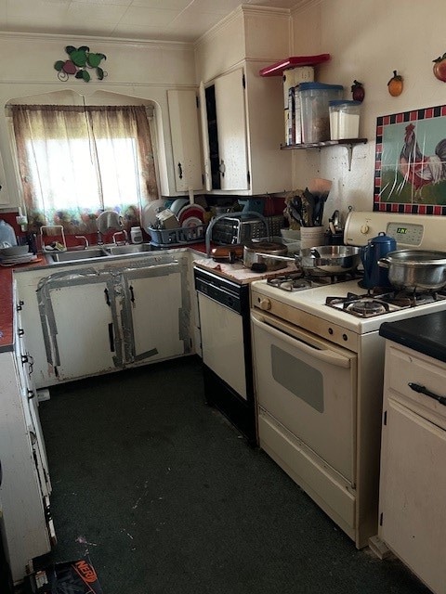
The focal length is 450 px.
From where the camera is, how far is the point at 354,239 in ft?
7.52

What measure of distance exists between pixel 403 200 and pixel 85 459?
209cm

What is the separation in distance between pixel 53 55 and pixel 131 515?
9.68ft

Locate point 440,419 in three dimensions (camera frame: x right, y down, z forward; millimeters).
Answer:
(609, 344, 1251)

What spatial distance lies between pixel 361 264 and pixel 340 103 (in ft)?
2.85

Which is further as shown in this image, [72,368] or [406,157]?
[72,368]

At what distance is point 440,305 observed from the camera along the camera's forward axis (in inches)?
62.4

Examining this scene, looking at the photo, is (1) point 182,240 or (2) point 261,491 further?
(1) point 182,240

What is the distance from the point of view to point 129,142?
11.9ft

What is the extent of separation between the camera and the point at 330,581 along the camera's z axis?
1568 millimetres

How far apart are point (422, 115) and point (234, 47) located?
1404mm

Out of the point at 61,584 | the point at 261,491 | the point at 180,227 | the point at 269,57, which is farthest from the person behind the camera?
the point at 180,227

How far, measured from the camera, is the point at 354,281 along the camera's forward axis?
6.64 feet

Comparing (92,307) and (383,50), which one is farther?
(92,307)

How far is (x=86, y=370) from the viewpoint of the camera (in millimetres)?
3148

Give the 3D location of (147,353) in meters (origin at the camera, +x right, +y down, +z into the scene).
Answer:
(-0.56, 0.41, 3.30)

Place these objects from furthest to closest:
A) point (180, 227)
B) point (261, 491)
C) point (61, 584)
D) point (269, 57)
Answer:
point (180, 227)
point (269, 57)
point (261, 491)
point (61, 584)

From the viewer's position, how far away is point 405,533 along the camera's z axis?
4.73ft

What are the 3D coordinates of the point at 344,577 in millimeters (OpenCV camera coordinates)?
(427, 990, 1577)

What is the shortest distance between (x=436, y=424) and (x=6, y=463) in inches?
56.2

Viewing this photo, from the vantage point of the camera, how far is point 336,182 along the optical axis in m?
2.61

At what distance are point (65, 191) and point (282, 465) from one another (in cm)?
258

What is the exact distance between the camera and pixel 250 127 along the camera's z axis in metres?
2.85
